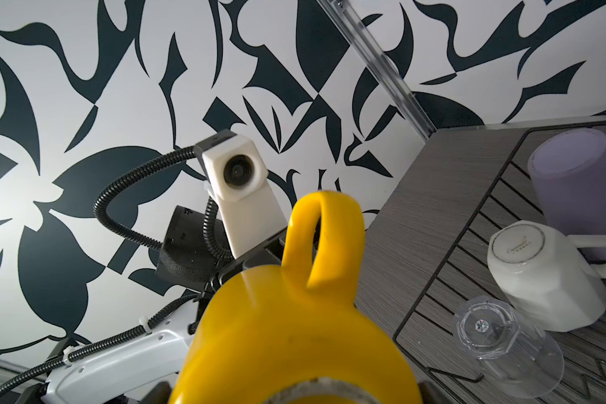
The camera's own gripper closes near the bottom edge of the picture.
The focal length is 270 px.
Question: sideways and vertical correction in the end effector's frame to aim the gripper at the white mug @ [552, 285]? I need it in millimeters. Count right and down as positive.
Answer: [240, 65]

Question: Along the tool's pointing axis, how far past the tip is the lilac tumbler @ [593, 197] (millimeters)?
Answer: 189

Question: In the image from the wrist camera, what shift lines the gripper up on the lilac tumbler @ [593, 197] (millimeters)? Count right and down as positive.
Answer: [281, -4]

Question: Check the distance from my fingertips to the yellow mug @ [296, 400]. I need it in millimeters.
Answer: 33

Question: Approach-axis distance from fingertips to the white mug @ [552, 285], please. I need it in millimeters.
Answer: 152

